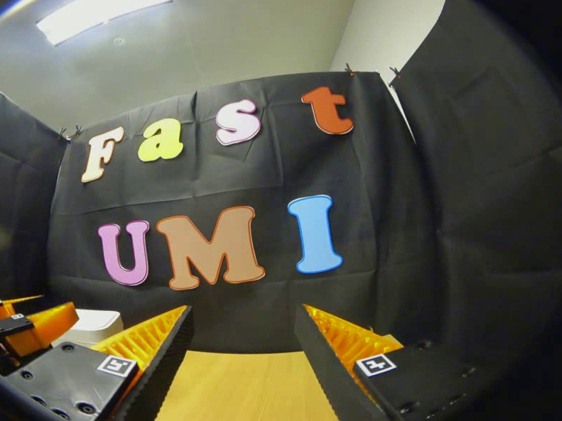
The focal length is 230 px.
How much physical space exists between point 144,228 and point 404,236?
968 mm

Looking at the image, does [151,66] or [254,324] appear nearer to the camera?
[254,324]

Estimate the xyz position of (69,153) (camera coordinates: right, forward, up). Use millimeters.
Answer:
(-1138, 858, 396)

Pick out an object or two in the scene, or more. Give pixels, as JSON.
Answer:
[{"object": "bin", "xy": [94, 326]}, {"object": "table", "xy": [239, 401]}]

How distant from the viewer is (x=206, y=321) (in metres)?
0.72

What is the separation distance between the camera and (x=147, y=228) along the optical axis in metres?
0.78

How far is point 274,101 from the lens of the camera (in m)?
0.91

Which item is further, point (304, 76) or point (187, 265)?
point (304, 76)

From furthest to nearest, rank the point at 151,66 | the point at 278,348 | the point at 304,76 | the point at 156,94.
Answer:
the point at 156,94 > the point at 151,66 > the point at 304,76 > the point at 278,348

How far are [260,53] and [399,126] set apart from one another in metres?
1.58

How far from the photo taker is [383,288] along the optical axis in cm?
72.9

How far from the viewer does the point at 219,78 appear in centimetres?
188.7

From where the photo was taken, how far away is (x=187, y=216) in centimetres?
78.4

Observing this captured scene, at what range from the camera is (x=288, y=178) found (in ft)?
2.66

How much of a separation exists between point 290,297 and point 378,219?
0.43 meters

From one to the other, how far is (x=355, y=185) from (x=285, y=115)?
1.372 feet

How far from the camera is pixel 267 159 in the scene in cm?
82.8

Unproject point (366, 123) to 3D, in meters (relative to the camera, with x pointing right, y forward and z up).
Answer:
(0.371, 0.874, 0.407)
